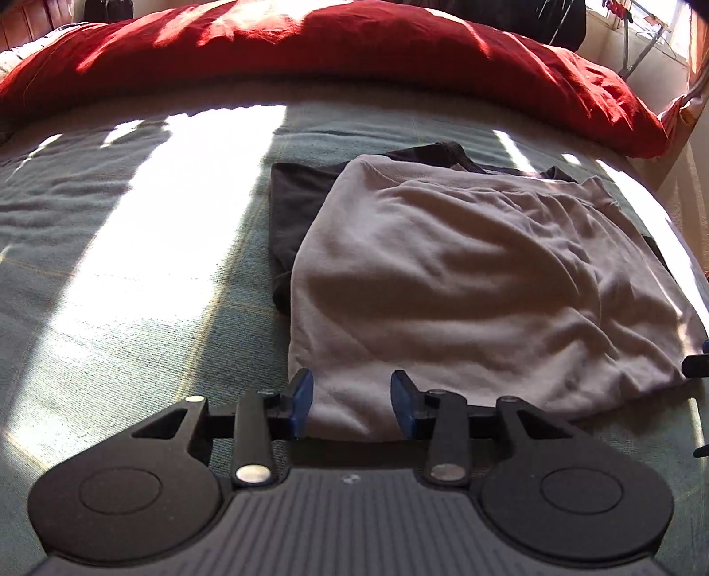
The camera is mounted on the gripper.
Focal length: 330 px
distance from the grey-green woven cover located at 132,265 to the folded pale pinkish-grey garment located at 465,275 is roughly 25.3 cm
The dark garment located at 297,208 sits 26.2 cm from the camera.
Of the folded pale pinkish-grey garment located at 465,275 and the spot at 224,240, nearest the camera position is the folded pale pinkish-grey garment located at 465,275.
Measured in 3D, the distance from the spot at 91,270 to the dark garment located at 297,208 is 19.0 cm.
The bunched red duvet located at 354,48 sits 43.5 cm from the camera.
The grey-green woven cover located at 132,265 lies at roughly 22.4 cm from the camera.
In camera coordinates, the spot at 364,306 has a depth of 19.6 cm.
